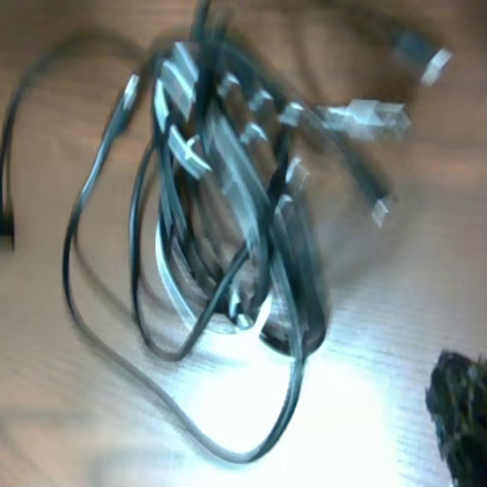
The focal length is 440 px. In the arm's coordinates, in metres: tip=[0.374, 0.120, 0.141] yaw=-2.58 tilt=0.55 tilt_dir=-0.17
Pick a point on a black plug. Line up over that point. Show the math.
Black plug: at (4, 217)
Where the gripper would land: (316, 289)
Gap right in the picture ≈ -0.227 m
Gap up in the picture ≈ 0.035 m
Picture right, in the arm's axes = (cos(yaw), sin(yaw)) = (cos(-2.58), sin(-2.58)) = (-0.846, -0.533)
Picture up, in the arm's axes = (-sin(yaw), cos(yaw)) = (0.533, -0.846)
Move = gap right * picture right + gap up * picture up = -0.227 * (-0.846, -0.533) + 0.035 * (0.533, -0.846) = (0.211, 0.091) m
Goal = tip + move = (0.374, 0.120) + (0.211, 0.091) = (0.585, 0.211) m
Distance to move = sqrt(0.211^2 + 0.091^2) = 0.230 m
Lined up before moving (within 0.02 m)? 0.230 >= 0.02, so no
